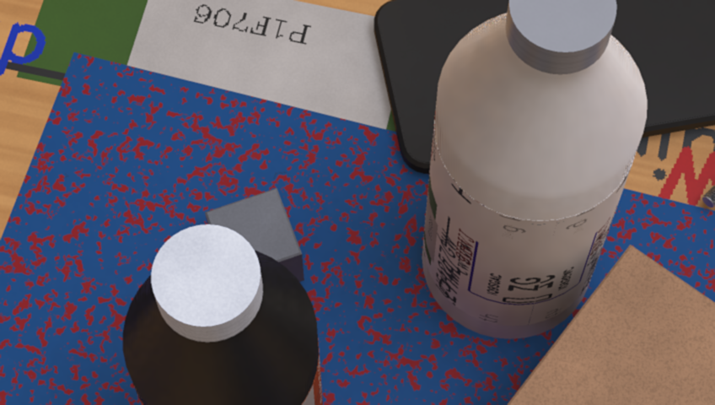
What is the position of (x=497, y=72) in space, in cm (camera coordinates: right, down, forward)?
(4.1, -3.8, 48.4)

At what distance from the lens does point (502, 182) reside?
501 millimetres

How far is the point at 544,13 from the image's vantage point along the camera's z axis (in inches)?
18.10

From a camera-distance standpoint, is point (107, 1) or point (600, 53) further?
point (107, 1)

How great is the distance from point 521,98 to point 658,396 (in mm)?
125

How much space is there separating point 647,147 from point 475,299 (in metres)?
0.110

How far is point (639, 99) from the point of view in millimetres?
507

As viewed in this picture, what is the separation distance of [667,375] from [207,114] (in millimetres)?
219

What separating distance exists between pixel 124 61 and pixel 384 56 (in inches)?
4.16

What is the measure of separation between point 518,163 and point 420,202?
15.3 cm

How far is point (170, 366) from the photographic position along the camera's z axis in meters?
0.476

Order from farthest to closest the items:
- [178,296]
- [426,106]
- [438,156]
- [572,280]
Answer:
1. [426,106]
2. [572,280]
3. [438,156]
4. [178,296]

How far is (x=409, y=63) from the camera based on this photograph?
2.166ft

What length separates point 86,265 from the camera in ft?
2.082

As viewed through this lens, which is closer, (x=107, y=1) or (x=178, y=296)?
(x=178, y=296)

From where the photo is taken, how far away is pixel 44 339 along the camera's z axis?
2.042ft

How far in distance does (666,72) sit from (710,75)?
0.057 feet

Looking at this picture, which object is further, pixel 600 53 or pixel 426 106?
pixel 426 106

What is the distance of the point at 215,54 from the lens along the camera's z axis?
67.2 cm

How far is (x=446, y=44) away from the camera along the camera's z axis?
664 mm

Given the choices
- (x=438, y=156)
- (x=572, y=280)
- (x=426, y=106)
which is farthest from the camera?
(x=426, y=106)

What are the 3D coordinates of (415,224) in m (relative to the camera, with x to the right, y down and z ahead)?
(0.022, 0.009, 0.641)

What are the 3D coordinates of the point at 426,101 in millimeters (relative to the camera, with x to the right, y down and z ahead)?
(27, -40, 653)
